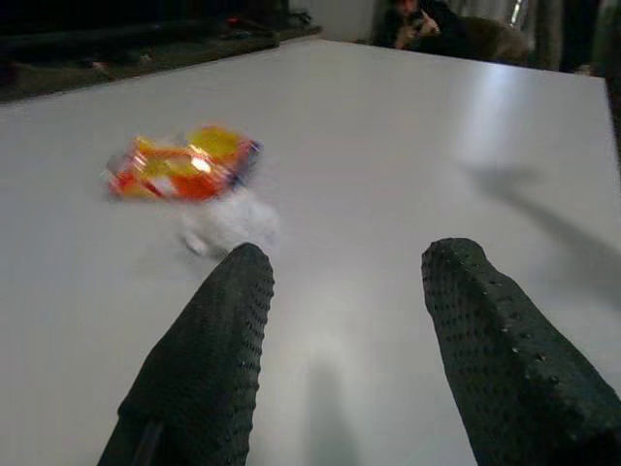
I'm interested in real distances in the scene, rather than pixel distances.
What is the direct line distance between pixel x=549, y=295 and pixel x=148, y=255? -> about 248 mm
What is the direct line distance between pixel x=593, y=290 and pixel x=467, y=397? -> about 219 mm
What is the direct line distance between pixel x=225, y=312 and pixel x=114, y=293? -> about 185 mm
What's the distance from my viewpoint to pixel x=467, y=397? -> about 75 mm
i need the depth for pixel x=225, y=312 -> about 70 mm
